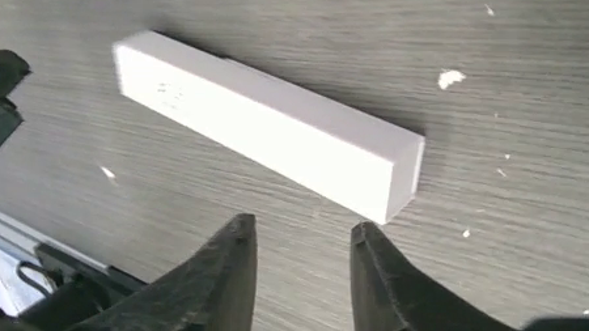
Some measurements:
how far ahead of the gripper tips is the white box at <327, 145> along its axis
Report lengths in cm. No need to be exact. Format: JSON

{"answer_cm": 5}

